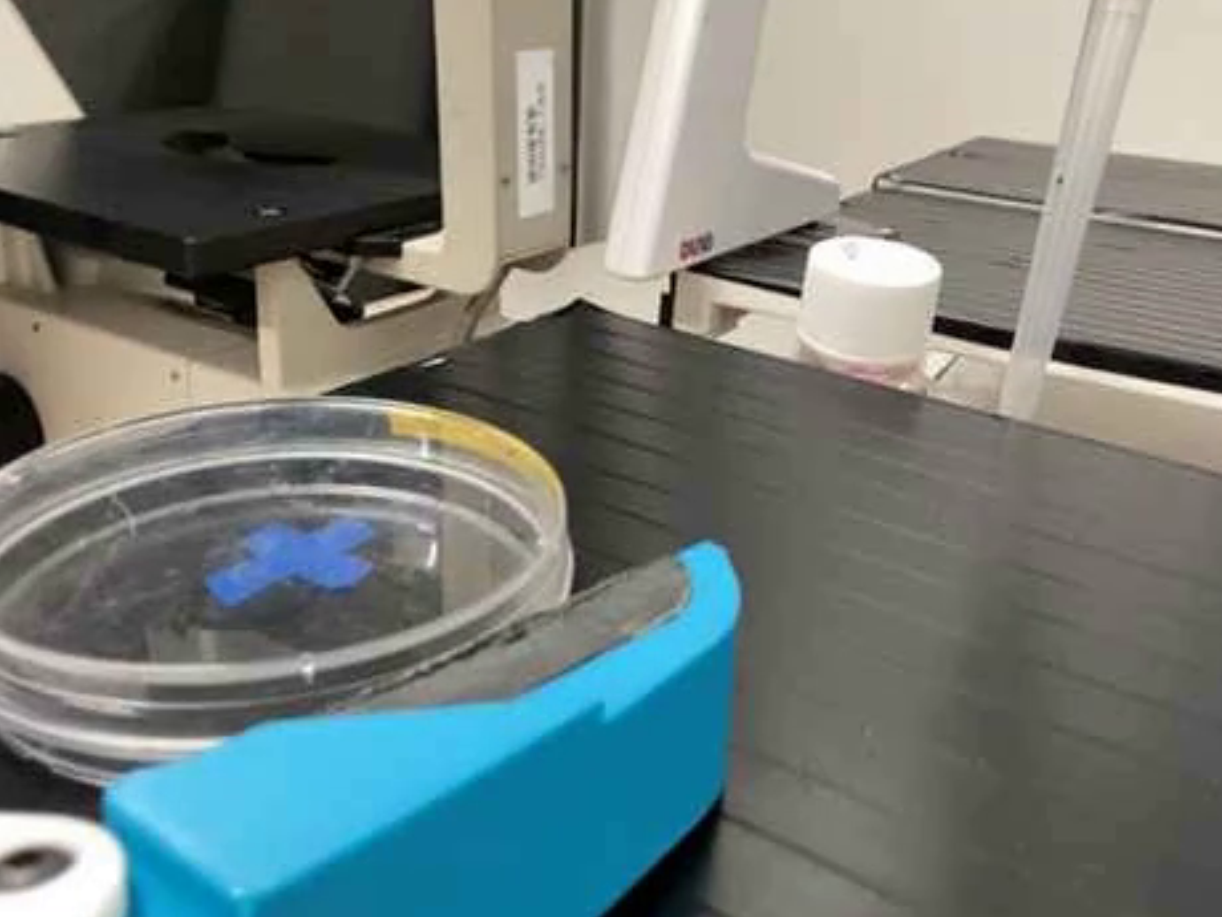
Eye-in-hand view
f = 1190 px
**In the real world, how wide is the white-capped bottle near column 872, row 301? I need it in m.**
0.041

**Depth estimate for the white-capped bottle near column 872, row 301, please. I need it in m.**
0.355

